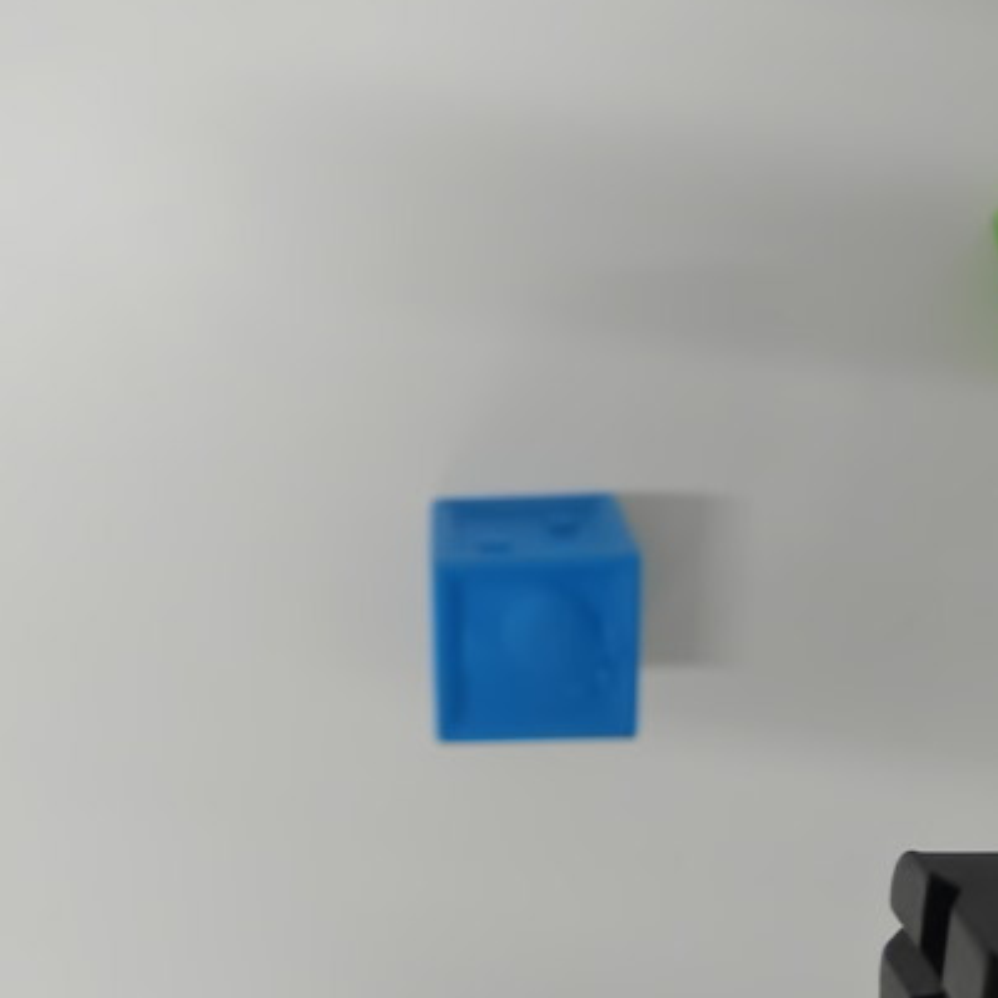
Prompt: How wide is the blue cube, so I know how far to open the claw? I need it in cm. Format: JSON
Response: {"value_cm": 5.3}

Prompt: Find the distance between the blue cube and the camera. I need it in cm. Format: JSON
Response: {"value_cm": 32.4}

